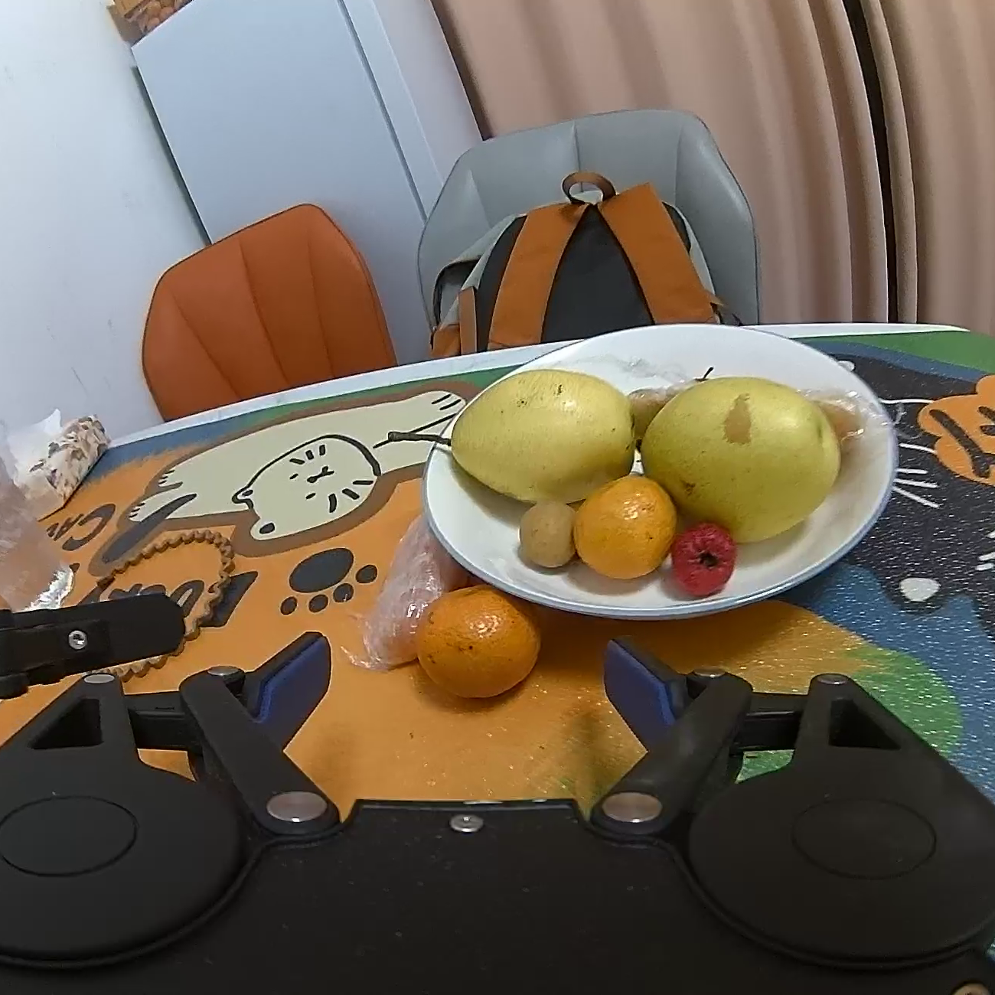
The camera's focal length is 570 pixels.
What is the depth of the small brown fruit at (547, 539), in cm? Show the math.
Actual span ≈ 2.7 cm
Edge pixels: (547, 501), (547, 569)
Span in the image = 569 - 501 = 68 px
Distance from the camera = focal length × actual span / span in the image = 570 × 2.7 / 68 = 22.6 cm
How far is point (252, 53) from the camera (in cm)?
76.3
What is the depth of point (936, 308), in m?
1.065
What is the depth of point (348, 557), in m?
0.291
